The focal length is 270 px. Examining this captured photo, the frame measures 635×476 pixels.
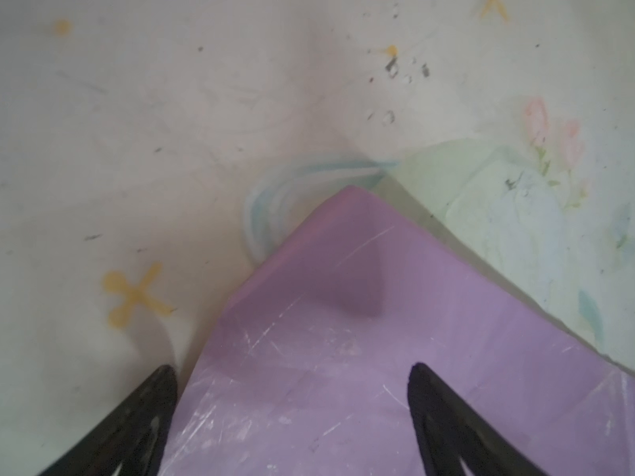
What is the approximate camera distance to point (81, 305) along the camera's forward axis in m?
0.082

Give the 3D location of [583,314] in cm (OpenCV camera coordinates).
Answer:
(18.4, 5.0, 20.6)

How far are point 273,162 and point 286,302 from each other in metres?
0.054

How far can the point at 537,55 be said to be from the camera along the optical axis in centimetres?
16.8

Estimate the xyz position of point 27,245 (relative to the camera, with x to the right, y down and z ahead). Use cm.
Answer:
(-8.9, 0.2, 7.4)

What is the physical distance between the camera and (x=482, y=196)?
0.513ft

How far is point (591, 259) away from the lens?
0.676 feet

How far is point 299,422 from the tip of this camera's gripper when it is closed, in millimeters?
33

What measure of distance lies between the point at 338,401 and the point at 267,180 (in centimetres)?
9.6

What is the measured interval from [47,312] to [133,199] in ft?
0.138

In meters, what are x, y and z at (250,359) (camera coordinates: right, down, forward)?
(-0.027, 0.045, 0.106)

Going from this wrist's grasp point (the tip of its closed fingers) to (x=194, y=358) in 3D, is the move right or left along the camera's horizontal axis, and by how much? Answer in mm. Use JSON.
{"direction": "left", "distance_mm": 37}

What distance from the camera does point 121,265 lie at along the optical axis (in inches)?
3.36

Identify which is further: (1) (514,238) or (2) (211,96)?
(1) (514,238)

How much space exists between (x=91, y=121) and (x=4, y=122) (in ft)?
0.071

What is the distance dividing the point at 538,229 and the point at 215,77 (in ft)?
0.657

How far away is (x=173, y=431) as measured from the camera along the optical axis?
9.5 centimetres

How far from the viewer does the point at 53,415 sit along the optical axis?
81 millimetres

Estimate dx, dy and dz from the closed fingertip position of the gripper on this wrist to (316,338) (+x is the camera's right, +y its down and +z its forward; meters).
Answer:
(0.008, -0.007, 0.022)

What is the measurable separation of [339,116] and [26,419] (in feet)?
0.489

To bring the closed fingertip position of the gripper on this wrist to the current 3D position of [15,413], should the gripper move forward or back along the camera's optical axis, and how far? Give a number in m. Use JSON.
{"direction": "back", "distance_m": 0.019}

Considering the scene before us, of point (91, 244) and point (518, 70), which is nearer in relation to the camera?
point (91, 244)

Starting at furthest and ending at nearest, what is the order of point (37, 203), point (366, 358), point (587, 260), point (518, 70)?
point (587, 260)
point (518, 70)
point (366, 358)
point (37, 203)

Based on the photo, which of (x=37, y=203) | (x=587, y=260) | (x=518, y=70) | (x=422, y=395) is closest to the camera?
(x=37, y=203)

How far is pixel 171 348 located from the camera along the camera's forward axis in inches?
3.71

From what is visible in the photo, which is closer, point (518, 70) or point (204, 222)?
point (204, 222)

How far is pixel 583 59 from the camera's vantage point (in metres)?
0.186
